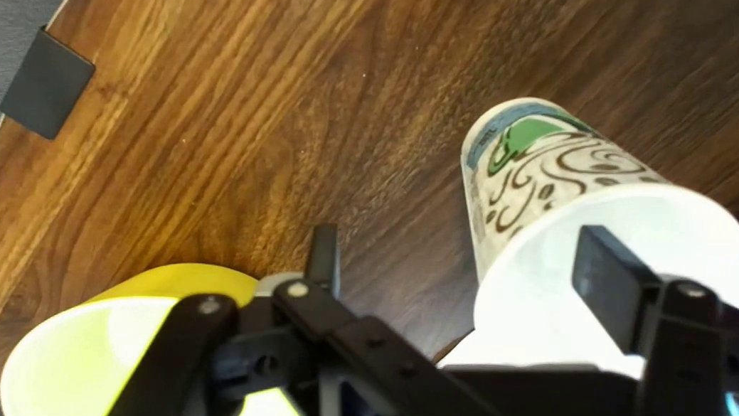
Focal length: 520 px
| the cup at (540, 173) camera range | 172 mm |
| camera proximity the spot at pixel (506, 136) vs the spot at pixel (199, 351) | the spot at pixel (199, 351) |
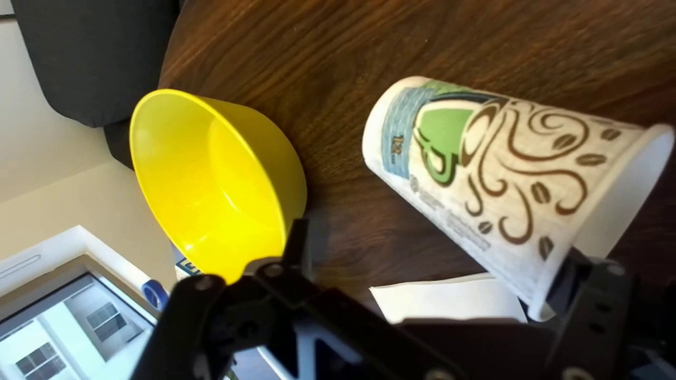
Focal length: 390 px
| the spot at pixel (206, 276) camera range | 109 mm |
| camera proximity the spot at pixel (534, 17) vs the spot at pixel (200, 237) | the spot at pixel (534, 17) |
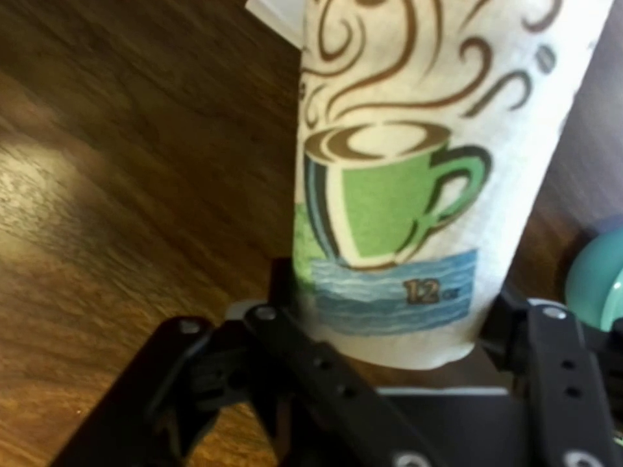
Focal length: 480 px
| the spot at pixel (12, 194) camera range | 153 mm |
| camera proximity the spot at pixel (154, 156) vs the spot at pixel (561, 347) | the spot at pixel (561, 347) |
